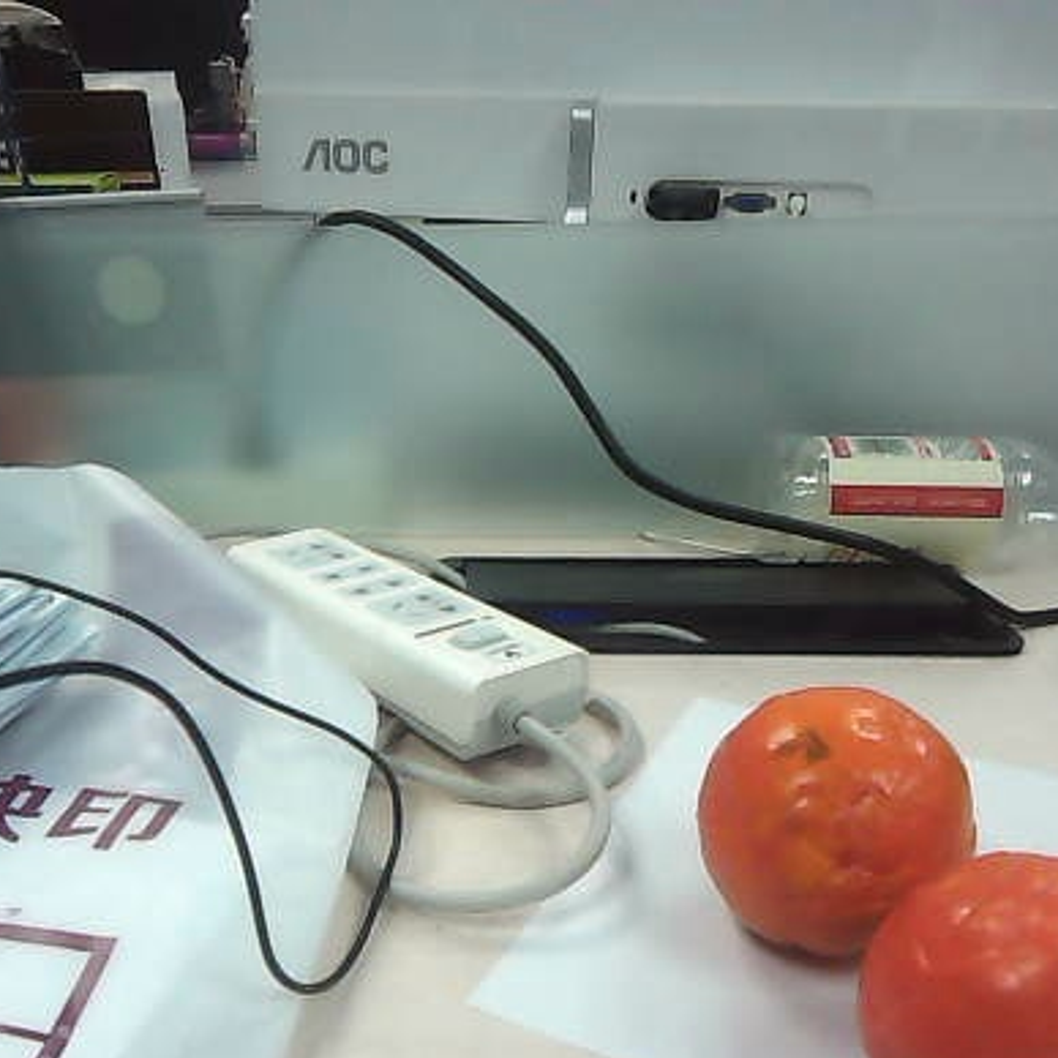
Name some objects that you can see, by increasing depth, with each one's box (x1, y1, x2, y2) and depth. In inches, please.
1. red round fruit: [698, 687, 976, 957], 13.3 in
2. white power strip: [229, 529, 586, 761], 17.6 in
3. black smartphone: [447, 556, 1023, 654], 22.8 in

